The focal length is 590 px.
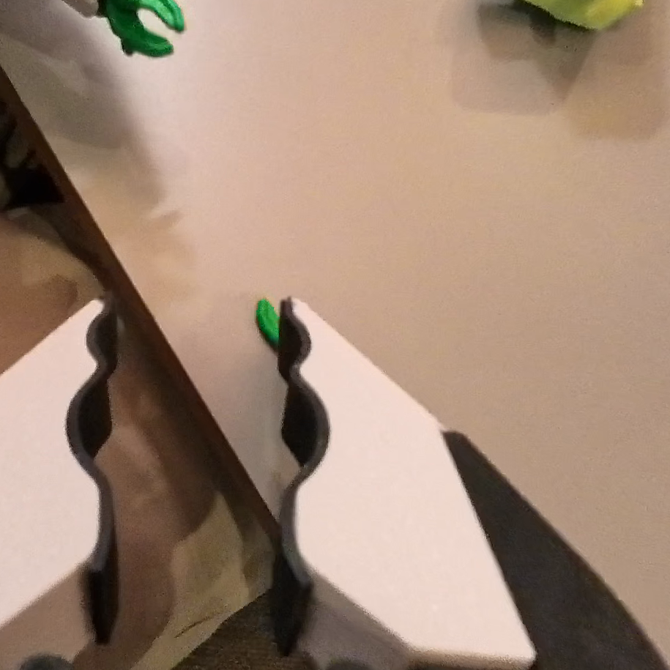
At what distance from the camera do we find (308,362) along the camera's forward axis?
0.11 m

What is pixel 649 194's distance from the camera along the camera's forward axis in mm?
216

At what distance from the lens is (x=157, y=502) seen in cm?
19.1

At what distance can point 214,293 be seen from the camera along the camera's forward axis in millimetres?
164

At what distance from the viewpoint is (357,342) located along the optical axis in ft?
0.57

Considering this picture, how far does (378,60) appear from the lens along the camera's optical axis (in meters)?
0.20

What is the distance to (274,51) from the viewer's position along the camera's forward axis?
189 millimetres

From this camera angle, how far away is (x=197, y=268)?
0.540 ft

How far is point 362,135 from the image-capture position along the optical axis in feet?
0.63

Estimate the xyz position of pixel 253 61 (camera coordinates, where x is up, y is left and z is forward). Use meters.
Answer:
(0.085, 0.028, 0.186)
